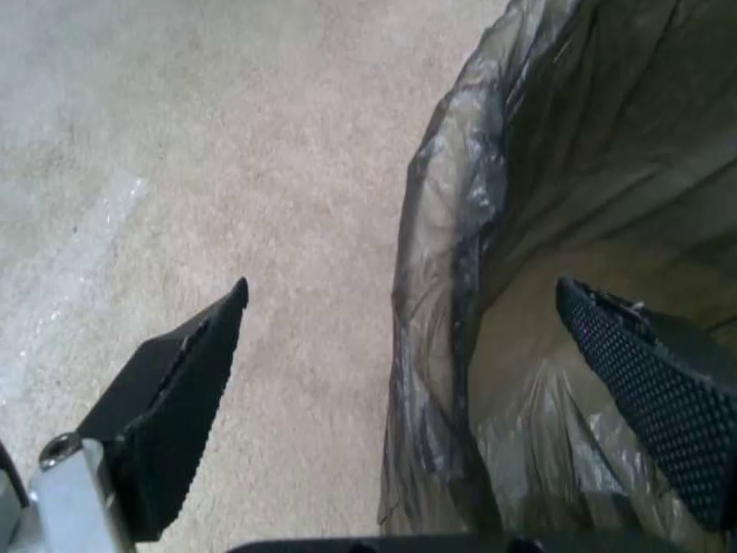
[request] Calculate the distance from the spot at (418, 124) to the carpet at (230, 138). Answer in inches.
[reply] 9.5
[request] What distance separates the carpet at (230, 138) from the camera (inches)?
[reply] 19.2
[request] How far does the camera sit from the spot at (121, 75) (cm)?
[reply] 53.4
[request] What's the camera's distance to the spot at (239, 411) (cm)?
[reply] 37.4
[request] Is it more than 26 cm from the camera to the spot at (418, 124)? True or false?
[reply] True
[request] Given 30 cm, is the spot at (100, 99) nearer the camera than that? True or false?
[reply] False
